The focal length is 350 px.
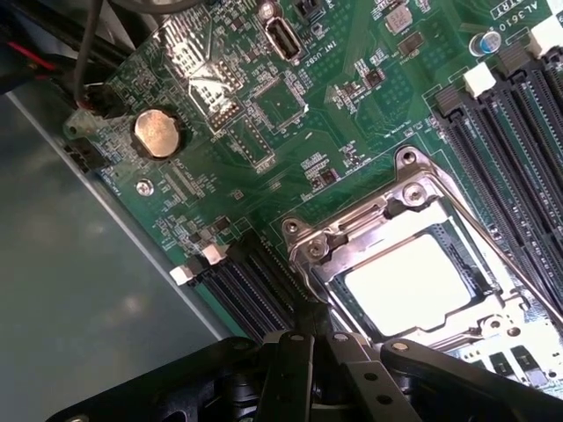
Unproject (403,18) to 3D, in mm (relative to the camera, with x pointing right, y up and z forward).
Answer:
(41, 66, 115)

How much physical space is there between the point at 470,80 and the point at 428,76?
2.0 centimetres

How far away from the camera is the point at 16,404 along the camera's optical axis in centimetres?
22.0

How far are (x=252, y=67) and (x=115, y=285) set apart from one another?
0.122 meters

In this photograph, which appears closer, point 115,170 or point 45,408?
point 115,170

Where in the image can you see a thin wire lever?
(479, 229)

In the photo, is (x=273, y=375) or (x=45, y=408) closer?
(x=273, y=375)

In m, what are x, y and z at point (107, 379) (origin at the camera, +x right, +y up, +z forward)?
(-0.099, -0.094, 0.195)

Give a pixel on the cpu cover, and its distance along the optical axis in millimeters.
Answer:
(369, 231), 140 millimeters

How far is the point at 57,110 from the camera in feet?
0.513

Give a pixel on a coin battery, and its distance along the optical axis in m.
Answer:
(157,133), 0.143 m

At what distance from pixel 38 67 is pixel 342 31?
11.2 centimetres

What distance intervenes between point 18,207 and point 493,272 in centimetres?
21.4

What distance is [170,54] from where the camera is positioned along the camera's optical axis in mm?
135

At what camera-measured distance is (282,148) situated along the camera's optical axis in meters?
0.141

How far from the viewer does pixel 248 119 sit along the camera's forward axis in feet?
0.456

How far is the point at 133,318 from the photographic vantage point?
6.88 inches

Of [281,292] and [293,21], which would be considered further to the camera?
[281,292]

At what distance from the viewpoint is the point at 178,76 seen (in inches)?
5.41

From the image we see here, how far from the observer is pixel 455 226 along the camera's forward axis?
0.449 feet
